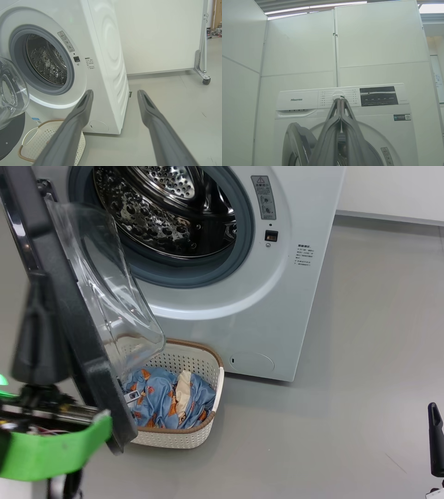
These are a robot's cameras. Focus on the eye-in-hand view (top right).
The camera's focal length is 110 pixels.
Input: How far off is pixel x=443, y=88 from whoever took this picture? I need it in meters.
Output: Around 2.675 m.
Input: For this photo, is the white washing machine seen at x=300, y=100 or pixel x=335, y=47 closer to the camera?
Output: The white washing machine seen at x=300, y=100 is in front.
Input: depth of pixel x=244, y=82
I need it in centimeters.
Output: About 105.8 cm from the camera.
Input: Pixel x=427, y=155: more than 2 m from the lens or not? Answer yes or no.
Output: no
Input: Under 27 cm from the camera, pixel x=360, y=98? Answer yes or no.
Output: no
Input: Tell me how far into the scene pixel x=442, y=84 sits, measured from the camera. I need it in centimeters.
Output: The camera is 269.0 cm from pixel x=442, y=84.
